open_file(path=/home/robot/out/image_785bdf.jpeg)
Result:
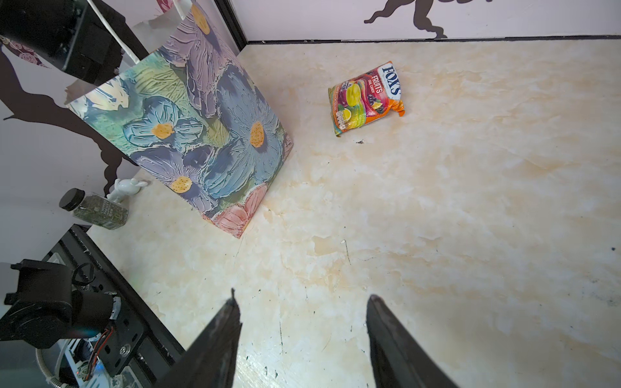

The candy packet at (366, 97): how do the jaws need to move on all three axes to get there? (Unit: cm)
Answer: Right: 12.7 centimetres, then up: 4.0 centimetres, then forward: 36.8 centimetres.
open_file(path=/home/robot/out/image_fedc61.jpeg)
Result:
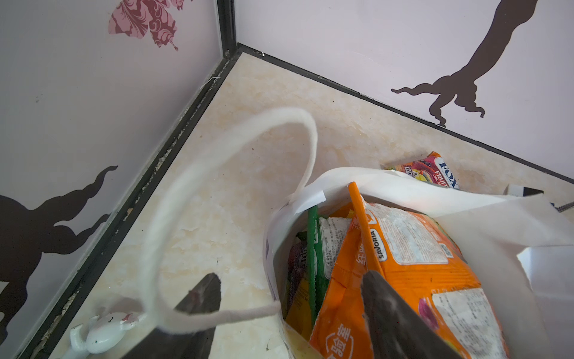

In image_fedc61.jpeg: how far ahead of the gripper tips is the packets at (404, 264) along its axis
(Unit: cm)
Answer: 3.9 centimetres.
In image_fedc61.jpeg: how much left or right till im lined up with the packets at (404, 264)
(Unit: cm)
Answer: Right: 8.4 centimetres.
